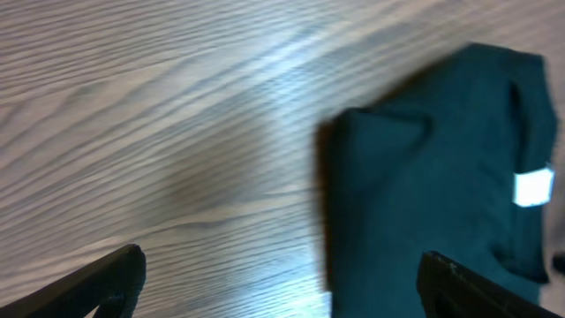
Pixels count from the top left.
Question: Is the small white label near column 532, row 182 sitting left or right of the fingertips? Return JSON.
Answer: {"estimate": "right"}

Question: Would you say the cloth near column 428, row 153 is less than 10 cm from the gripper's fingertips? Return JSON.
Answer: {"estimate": false}

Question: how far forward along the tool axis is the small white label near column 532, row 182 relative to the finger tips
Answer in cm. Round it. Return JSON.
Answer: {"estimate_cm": 14}

